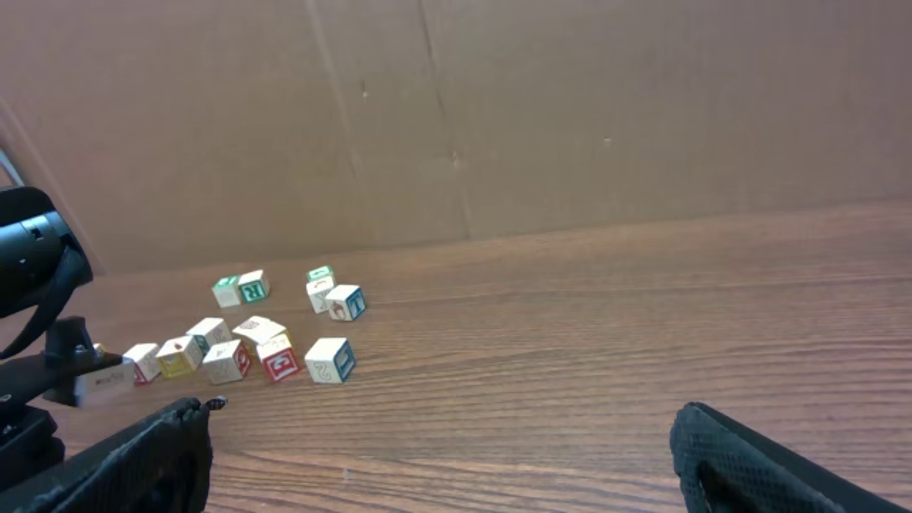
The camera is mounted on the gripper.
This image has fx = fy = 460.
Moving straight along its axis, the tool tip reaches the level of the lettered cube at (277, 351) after 29 centimeters.
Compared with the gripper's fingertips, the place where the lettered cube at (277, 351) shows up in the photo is higher.
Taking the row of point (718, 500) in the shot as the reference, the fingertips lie above it.
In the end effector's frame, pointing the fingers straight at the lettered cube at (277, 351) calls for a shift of 17 centimeters left and 19 centimeters down.
